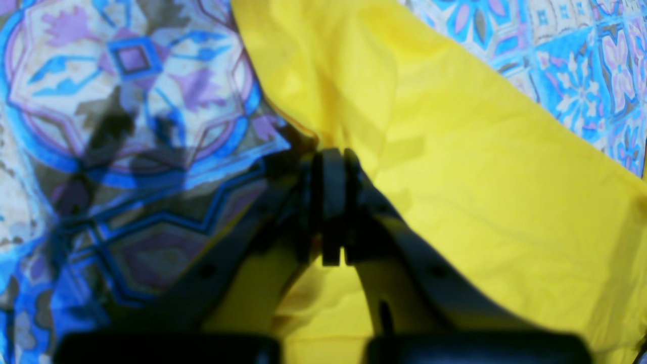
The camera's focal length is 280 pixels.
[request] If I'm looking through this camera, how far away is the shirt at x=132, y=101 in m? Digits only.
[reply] 0.098
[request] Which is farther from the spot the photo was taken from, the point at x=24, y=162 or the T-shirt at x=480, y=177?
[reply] T-shirt at x=480, y=177
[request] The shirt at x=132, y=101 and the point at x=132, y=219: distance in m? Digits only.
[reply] 0.043
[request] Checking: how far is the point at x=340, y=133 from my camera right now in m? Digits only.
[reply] 0.131
